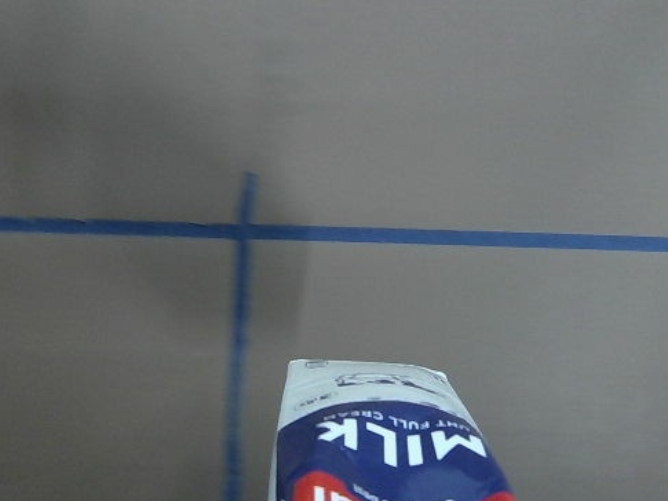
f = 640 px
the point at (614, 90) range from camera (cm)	41
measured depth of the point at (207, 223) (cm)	41
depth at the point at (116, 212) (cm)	41
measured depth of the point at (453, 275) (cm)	42
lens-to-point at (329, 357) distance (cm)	42
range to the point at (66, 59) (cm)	40
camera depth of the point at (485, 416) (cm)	43
